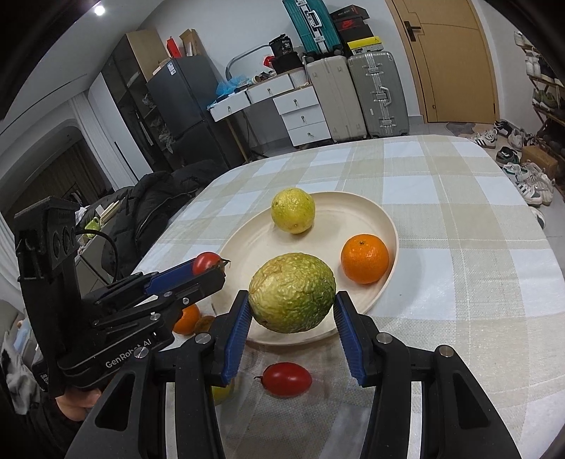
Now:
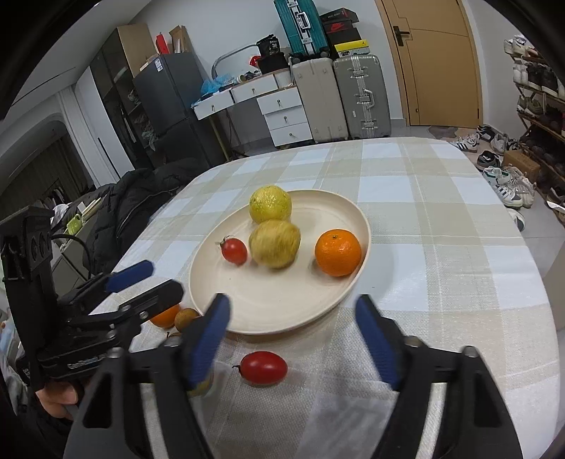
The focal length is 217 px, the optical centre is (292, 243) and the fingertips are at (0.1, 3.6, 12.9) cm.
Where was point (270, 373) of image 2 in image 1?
[293, 385]
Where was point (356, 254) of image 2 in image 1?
[384, 261]
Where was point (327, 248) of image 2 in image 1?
[354, 254]
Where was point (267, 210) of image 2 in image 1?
[290, 213]
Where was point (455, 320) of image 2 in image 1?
[482, 329]
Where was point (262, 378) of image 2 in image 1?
[285, 389]
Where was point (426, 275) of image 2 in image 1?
[454, 281]
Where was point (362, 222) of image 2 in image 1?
[388, 226]
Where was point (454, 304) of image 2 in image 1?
[481, 312]
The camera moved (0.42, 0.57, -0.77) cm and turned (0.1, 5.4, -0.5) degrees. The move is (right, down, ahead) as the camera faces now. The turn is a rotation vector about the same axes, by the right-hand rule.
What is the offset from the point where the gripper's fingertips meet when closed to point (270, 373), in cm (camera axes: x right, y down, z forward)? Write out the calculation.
In image 1: (293, 385)
Lens distortion: too large to triangulate
Depth by eye ≈ 13.1 cm
Right of the camera ≈ -1.6 cm
Down from the camera ≈ 9.0 cm
Offset = (right, down, depth) − fingertips = (-1.6, 9.0, 13.1) − (0.1, 3.6, 12.9) = (-1.7, 5.4, 0.2) cm
Would closing now pinch that exact spot? no
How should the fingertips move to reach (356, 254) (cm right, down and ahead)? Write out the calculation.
In image 1: (384, 261)
Lens distortion: small
With the camera's turn undone = (384, 261) rotated by (-0.1, -5.4, 0.5) degrees = (361, 261)
Disparity in y = 261 − 254 = 7 px, too small to triangulate
Depth by eye ≈ 17.9 cm
Right of the camera ≈ 5.5 cm
Down from the camera ≈ 0.9 cm
Offset = (right, down, depth) − fingertips = (5.5, 0.9, 17.9) − (0.1, 3.6, 12.9) = (5.4, -2.7, 5.0) cm
Would closing now pinch that exact spot? no
